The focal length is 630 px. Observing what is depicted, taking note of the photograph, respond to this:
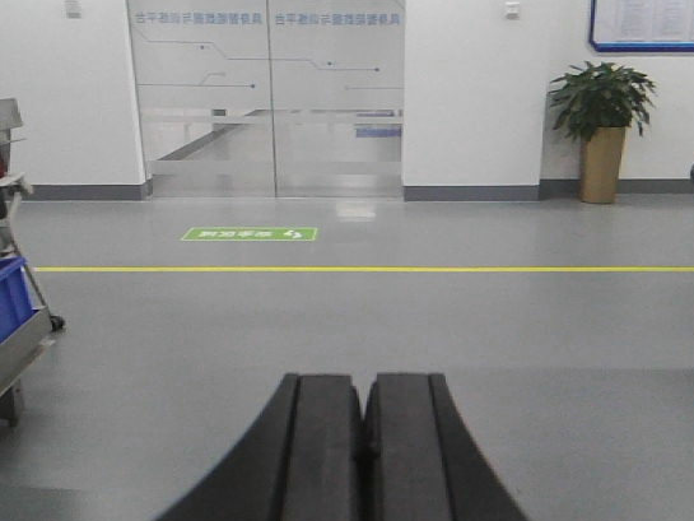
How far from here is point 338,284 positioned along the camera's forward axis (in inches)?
109.15

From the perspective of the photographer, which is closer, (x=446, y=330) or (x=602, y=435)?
(x=602, y=435)

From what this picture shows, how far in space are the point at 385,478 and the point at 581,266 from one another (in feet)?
10.15

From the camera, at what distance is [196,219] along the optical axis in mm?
3826

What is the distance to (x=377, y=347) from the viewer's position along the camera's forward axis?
2190 millimetres

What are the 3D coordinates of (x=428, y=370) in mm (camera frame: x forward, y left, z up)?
(2086, -267, -360)

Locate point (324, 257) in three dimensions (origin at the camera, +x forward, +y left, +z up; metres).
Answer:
(3.129, 0.115, 0.012)

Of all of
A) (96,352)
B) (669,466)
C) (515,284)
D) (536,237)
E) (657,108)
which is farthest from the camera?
(657,108)

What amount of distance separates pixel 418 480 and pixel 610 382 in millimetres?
2069

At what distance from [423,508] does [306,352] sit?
209.4 centimetres

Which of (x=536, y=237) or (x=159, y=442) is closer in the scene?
(x=159, y=442)

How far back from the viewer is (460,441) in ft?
0.33

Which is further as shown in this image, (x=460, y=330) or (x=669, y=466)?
(x=460, y=330)

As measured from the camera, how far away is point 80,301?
2612mm

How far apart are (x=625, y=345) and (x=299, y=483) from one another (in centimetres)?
234.5

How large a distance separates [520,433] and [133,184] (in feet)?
10.84

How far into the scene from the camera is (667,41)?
4.17m

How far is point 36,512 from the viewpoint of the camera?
1.43 m

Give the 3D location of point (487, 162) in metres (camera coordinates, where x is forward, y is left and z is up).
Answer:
(4.235, -0.946, 0.663)

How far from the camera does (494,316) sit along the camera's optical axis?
2448 mm

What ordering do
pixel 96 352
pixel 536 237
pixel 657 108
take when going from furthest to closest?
pixel 657 108, pixel 536 237, pixel 96 352

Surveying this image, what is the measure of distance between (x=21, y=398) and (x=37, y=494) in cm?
40.9

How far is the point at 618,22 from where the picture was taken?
413.7 cm
